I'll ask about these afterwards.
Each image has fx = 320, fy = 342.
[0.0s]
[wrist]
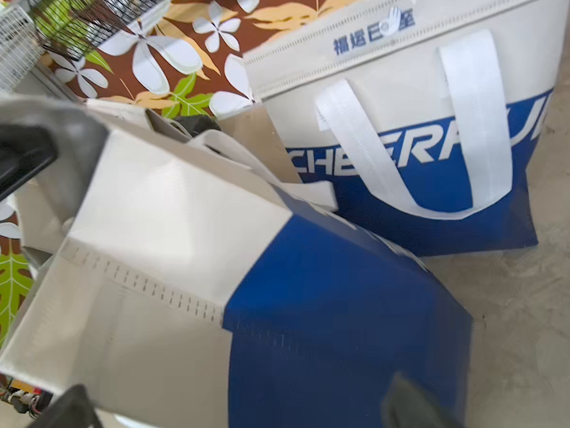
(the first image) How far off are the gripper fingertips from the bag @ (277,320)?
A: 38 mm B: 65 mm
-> B: 65 mm
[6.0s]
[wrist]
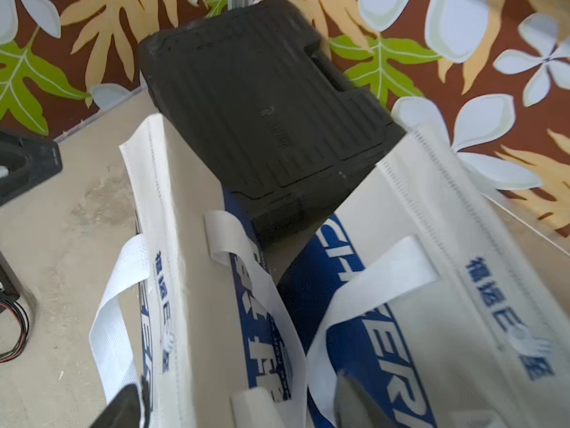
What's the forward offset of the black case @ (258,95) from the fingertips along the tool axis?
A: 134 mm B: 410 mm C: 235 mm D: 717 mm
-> B: 410 mm
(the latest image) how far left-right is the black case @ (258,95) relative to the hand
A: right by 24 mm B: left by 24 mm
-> A: right by 24 mm
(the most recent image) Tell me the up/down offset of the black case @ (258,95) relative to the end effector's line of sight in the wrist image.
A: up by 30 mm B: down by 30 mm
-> A: up by 30 mm
